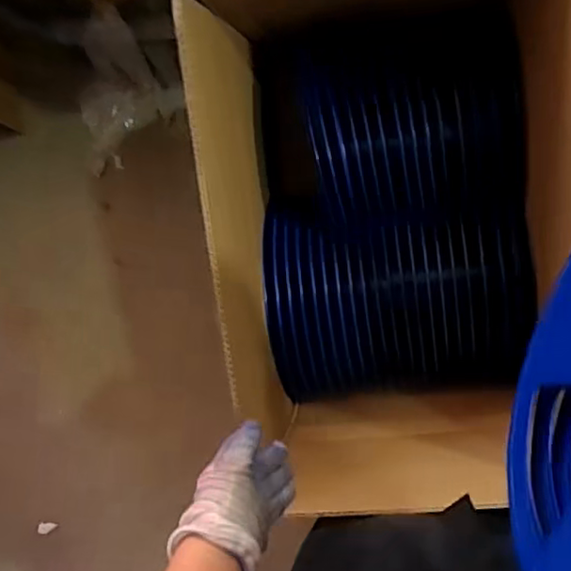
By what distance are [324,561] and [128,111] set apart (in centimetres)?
92.5

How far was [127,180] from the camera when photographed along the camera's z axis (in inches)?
49.98

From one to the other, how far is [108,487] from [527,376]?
1089 millimetres

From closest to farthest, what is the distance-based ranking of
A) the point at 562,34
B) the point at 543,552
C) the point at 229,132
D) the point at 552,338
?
the point at 543,552
the point at 552,338
the point at 562,34
the point at 229,132

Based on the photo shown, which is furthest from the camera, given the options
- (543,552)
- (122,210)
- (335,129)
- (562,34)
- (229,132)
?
(122,210)

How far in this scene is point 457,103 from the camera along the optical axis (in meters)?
0.778

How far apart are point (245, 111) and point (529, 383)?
1.693 ft

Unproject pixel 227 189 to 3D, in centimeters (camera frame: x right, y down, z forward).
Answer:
(-6.3, -10.4, 68.5)

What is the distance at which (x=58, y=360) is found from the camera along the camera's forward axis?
55.78 inches

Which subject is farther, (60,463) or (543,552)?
(60,463)

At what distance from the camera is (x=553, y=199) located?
68.7cm

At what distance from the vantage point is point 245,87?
0.843 meters

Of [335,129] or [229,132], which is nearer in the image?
[229,132]

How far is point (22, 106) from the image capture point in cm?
129.5

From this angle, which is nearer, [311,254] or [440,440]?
[440,440]

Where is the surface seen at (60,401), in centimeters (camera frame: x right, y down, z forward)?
(-50.2, 26.0, 139.1)

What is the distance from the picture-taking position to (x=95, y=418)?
136.4 cm

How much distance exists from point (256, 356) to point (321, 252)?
0.595 feet

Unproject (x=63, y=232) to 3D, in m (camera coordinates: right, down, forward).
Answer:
(-0.508, -0.119, 1.441)

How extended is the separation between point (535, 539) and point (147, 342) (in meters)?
1.040

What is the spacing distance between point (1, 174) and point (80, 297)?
0.312 m

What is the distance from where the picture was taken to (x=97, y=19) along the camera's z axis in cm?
105.2

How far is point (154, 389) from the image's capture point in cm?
136.7
